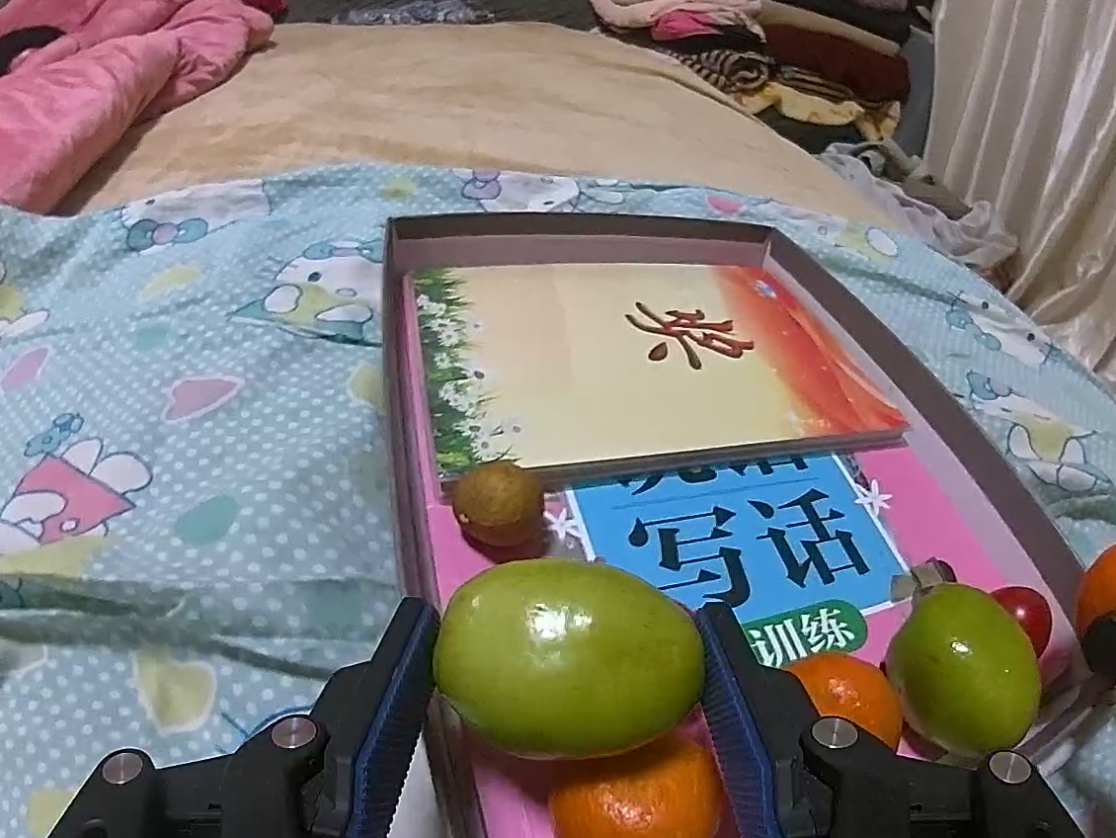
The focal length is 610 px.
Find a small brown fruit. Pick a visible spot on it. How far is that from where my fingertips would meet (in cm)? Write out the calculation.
Where the fingertips would meet: at (570, 617), depth ≈ 13.1 cm
Small brown fruit: at (496, 501), depth ≈ 17.1 cm
Ahead = object depth - fingertip depth = 17.1 - 13.1 = 4.0 cm
Right of the fingertips ≈ -2.1 cm
Down from the fingertips ≈ -2.3 cm
Straight-line distance = sqrt(ahead^2 + right^2 + down^2) = sqrt(4.0^2 + (-2.1)^2 + (-2.3)^2) = 5.1 cm
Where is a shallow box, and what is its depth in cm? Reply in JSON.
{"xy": [978, 440], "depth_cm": 21.6}
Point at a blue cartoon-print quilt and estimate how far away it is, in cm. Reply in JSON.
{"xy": [91, 415], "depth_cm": 18.1}
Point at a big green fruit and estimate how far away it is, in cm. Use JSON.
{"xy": [570, 657], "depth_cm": 9.7}
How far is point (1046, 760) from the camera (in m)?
0.13
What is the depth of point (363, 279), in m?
0.29
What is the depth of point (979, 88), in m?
1.18
